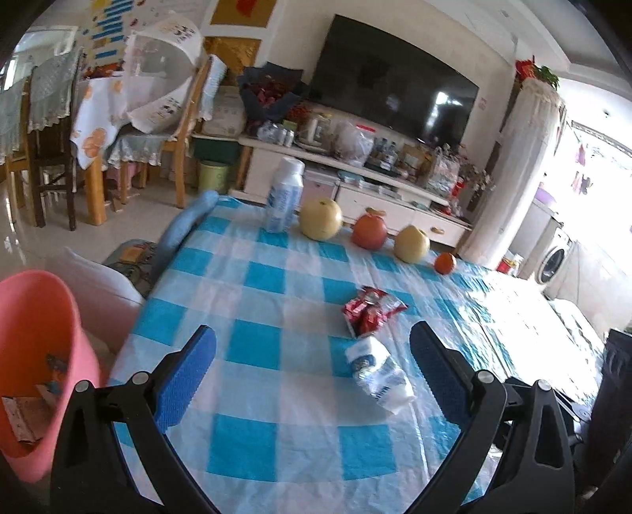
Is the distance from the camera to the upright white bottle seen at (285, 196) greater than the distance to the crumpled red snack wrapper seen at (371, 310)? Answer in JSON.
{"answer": true}
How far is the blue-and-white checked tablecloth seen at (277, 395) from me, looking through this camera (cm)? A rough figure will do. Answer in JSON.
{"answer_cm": 20}
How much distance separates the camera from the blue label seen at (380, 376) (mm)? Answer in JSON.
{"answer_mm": 227}
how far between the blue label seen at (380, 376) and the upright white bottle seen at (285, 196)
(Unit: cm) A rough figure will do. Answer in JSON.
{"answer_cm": 32}
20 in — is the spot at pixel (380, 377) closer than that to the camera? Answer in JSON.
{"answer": true}
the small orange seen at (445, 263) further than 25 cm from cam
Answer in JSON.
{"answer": true}
